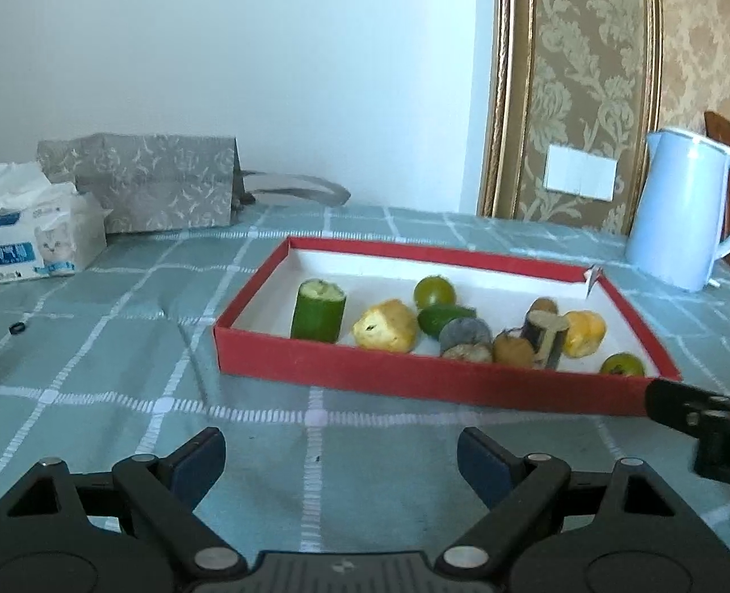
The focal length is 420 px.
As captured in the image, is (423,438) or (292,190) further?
(292,190)

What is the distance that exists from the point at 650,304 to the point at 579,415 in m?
0.295

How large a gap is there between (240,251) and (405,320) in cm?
24.4

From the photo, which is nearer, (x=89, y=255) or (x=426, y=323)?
(x=426, y=323)

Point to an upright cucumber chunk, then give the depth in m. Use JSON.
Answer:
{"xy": [318, 310], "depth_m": 0.282}

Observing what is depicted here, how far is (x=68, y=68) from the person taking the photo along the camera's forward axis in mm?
638

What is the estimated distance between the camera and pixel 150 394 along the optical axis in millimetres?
232

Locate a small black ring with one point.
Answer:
(19, 327)

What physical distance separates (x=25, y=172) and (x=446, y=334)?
45.3 centimetres

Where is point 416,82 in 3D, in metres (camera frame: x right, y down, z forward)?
(0.103, -0.417, 0.750)

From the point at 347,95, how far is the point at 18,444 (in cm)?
76.1

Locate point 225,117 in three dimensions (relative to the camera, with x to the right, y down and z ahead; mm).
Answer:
(-264, -350, 741)

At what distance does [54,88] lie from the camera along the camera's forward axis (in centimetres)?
64.8

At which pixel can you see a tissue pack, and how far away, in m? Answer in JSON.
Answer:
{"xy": [34, 238], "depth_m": 0.350}

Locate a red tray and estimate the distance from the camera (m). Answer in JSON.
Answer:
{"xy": [437, 386], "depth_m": 0.243}

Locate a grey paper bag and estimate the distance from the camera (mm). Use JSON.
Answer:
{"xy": [148, 181], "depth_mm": 484}

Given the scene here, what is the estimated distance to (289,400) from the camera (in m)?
0.243

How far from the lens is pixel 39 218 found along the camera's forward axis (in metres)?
0.349

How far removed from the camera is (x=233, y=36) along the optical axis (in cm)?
67.5

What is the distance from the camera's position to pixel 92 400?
0.218m

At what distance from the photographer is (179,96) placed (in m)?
0.709

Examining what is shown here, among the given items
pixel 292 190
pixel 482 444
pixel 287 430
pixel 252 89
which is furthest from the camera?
pixel 252 89
